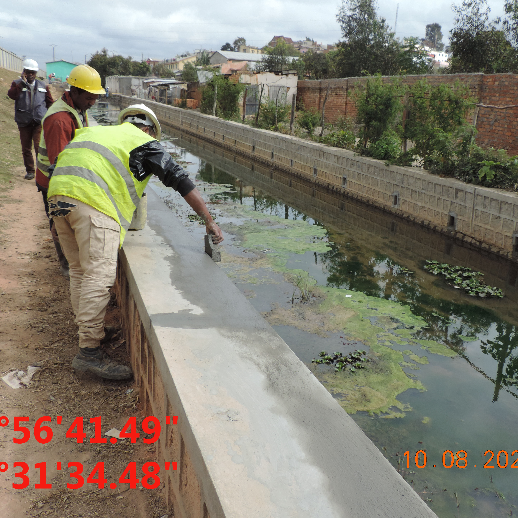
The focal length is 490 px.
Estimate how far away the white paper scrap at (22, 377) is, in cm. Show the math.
Opposite edges: (4, 382), (40, 368)
Physical size ≈ 22.5 cm
Size in pixels = sqrt((40 - 4)^2 + (382 - 368)^2) = 39 px
Distance from the camera = focal length * physical size / size in pixels = 490 * 22.5 / 39 = 282.7 cm
